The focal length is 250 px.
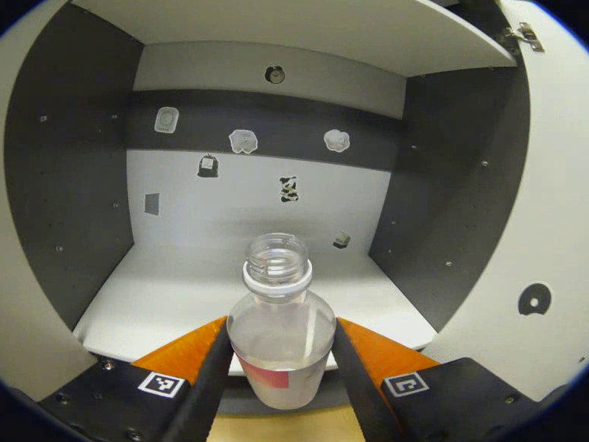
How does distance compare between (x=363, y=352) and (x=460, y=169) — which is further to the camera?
(x=460, y=169)

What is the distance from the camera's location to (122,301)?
0.826 feet

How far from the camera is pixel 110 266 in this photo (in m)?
0.295

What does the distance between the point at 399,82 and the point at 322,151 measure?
22.4cm

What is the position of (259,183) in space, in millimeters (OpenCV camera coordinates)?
(-59, -71, 401)

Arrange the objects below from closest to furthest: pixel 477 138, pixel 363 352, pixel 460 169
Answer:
pixel 363 352, pixel 477 138, pixel 460 169

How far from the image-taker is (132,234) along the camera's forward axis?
39.1 cm

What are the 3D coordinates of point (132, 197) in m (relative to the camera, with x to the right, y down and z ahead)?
(-0.291, -0.047, 0.367)

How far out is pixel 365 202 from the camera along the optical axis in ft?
1.469

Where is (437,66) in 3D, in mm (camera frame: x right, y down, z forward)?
(224, -266, 252)

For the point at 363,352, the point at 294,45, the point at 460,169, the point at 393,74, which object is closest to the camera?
the point at 363,352

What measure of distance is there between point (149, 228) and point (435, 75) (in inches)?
23.22

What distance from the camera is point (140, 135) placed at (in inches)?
12.98

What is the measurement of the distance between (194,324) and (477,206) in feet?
1.230

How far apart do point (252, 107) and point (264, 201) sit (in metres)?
0.181

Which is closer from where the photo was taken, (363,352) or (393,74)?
(363,352)

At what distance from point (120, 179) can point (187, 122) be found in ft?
0.512

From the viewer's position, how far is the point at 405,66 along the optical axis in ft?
0.980

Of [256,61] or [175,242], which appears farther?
[175,242]

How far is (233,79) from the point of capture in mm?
321

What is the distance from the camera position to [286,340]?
0.351 ft

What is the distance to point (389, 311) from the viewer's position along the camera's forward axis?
1.045 ft

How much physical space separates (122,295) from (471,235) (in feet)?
1.516
